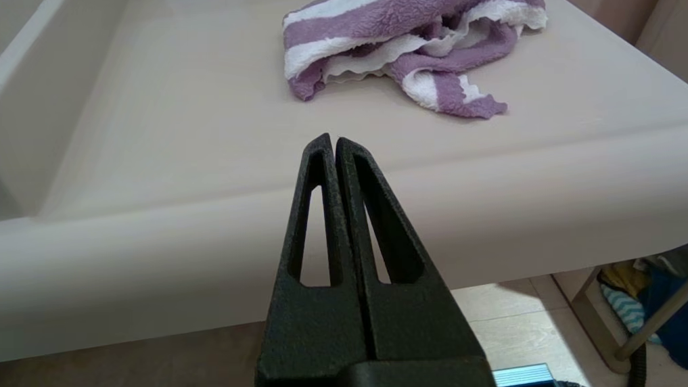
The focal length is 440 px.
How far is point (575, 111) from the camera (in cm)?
24.9
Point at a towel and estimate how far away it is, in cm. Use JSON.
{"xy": [438, 7], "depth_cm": 26.1}
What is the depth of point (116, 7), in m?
0.365
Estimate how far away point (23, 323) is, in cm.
21.7
